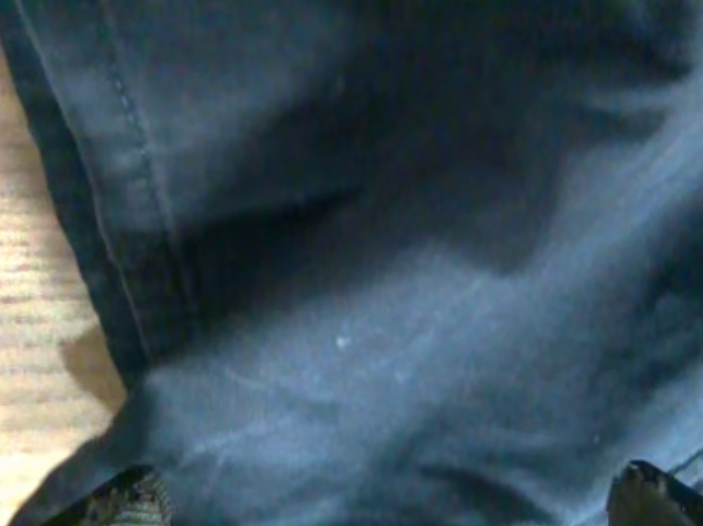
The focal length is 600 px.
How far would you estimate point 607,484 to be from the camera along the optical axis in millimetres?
128

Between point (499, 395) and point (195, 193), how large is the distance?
0.076 meters

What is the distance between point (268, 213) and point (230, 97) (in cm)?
2.2

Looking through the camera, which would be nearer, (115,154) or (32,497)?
(115,154)

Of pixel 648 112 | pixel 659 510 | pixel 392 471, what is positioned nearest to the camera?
pixel 659 510

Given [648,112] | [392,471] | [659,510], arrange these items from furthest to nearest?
[392,471], [648,112], [659,510]

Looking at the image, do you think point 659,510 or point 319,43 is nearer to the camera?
point 659,510

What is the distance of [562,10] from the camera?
10.7 cm

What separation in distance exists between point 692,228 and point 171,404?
0.116 meters

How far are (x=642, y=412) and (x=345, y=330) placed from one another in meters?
0.071

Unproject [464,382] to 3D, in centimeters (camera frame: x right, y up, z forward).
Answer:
(2.4, -2.6, 12.7)

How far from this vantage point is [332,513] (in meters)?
0.126

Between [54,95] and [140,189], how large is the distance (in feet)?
0.071

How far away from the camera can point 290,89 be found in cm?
11.4

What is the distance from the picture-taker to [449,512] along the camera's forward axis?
0.417 feet

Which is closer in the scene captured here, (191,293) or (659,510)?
(659,510)

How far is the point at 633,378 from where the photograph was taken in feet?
0.422

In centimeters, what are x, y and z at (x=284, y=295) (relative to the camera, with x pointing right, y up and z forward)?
(-1.2, -0.6, 10.7)

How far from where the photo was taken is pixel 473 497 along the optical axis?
0.127 meters

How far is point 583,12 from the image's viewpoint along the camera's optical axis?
107 millimetres

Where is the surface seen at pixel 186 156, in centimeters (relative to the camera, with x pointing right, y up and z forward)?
(-3.1, 2.0, 11.6)

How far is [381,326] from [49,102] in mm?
73

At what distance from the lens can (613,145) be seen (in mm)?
108
